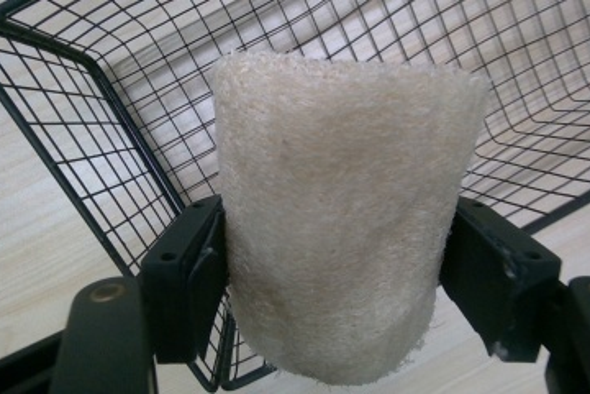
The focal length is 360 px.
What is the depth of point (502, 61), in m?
0.202
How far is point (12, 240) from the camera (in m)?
0.190
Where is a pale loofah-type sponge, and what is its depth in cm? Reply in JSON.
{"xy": [346, 135], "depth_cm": 6.2}
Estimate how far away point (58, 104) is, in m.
0.179
